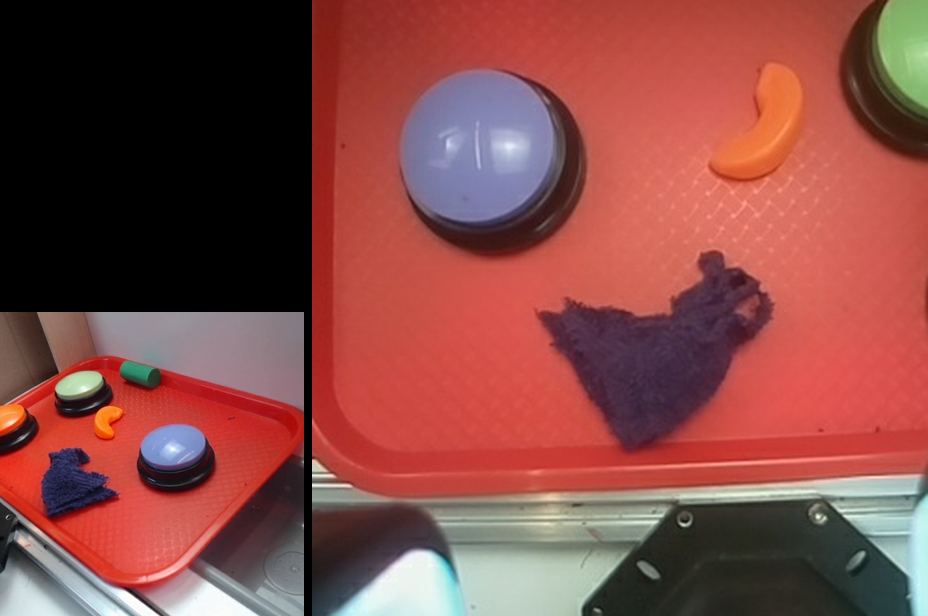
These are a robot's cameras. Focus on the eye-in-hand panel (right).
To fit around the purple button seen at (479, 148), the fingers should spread 8.0 cm.
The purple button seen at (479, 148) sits 26.8 cm from the camera.
